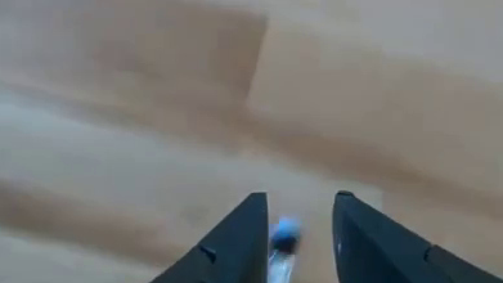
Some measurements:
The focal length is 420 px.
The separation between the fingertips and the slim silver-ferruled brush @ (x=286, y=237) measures 1.3 inches.
